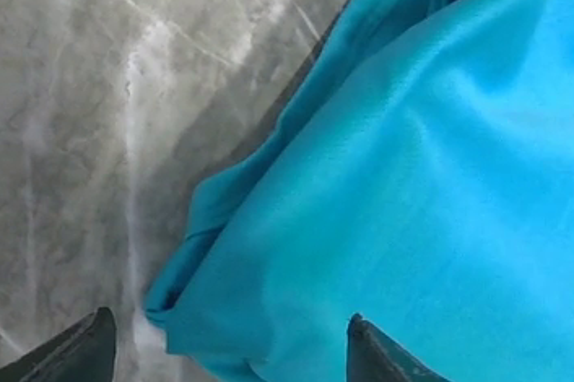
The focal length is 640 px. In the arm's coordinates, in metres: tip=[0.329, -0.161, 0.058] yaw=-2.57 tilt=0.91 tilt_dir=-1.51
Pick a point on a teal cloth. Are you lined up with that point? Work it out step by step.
Teal cloth: pixel (464, 182)
Spot straight below the gripper: (175, 309)
Gap right in the picture ≈ 0.104 m
Gap up in the picture ≈ 0.036 m
Picture right, in the arm's axes = (cos(yaw), sin(yaw)) = (cos(-2.57), sin(-2.57)) = (-0.841, -0.541)
Picture up, in the arm's axes = (-sin(yaw), cos(yaw)) = (0.541, -0.841)
Move = gap right × picture right + gap up × picture up = 0.104 × (-0.841, -0.541) + 0.036 × (0.541, -0.841) = (-0.068, -0.087) m
New position = tip + move = (0.329, -0.161) + (-0.068, -0.087) = (0.261, -0.248) m
Distance to move = √((-0.068)² + (-0.087)²) = 0.110 m
Lined up (within 0.02 m)? 0.110 ≥ 0.02, so no
